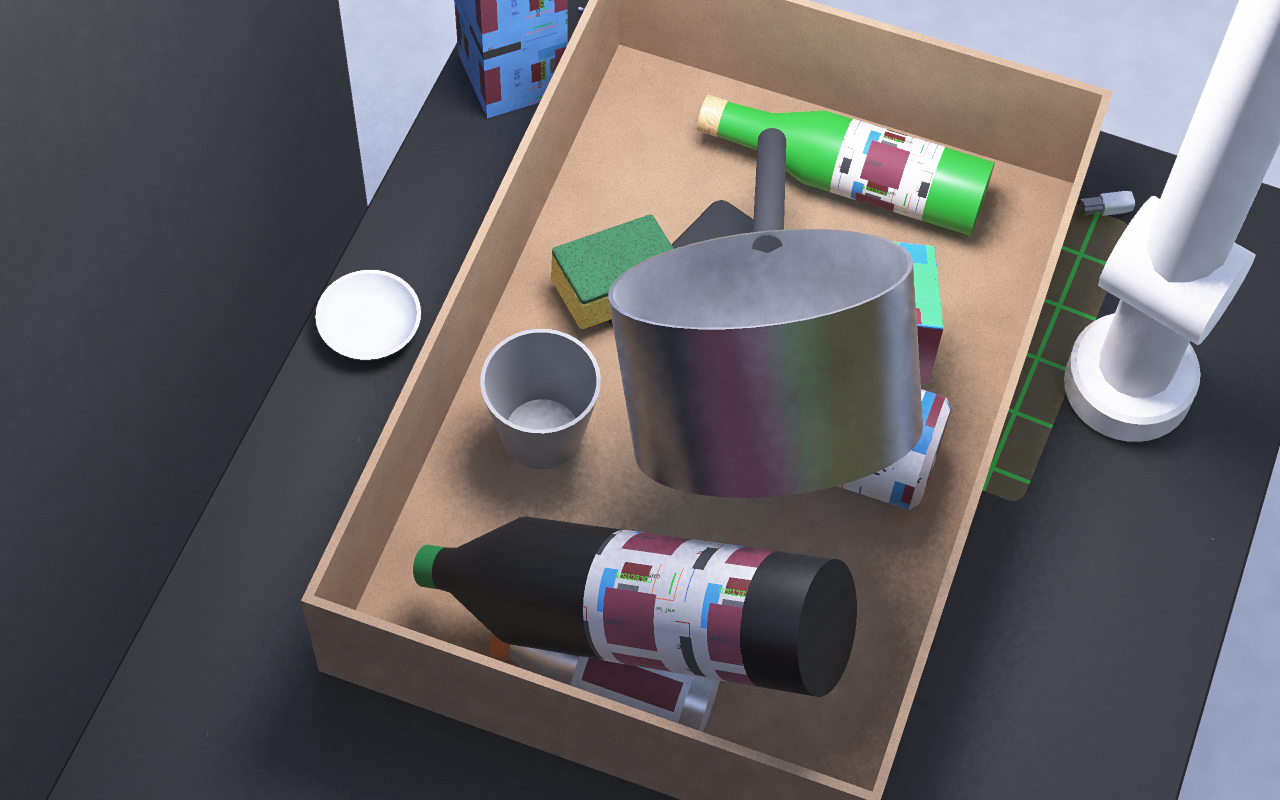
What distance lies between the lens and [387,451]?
159.4 cm

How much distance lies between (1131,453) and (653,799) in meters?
0.451

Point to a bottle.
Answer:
(656, 601)

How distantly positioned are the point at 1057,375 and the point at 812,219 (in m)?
0.229

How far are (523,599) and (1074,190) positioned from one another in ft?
1.703

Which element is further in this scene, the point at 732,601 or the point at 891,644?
the point at 891,644

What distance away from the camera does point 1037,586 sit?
1.675 m

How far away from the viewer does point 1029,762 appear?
160.9 cm

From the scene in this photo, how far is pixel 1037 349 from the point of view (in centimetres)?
177.2

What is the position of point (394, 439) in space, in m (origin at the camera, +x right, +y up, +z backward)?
(-0.170, -0.027, -1.602)

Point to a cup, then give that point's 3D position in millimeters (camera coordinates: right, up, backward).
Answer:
[541,395], at (-74, 3, -1730)

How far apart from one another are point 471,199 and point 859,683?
501mm

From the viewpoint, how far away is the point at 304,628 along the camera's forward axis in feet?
5.399

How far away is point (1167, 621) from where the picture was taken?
166.4 cm

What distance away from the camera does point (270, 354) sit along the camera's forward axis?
2.304m

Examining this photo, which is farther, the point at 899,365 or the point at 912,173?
the point at 912,173

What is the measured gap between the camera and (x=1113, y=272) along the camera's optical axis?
159.8cm

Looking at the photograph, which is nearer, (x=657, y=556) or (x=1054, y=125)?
(x=657, y=556)

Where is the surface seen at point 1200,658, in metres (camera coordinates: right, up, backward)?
(0.400, -0.185, -1.650)
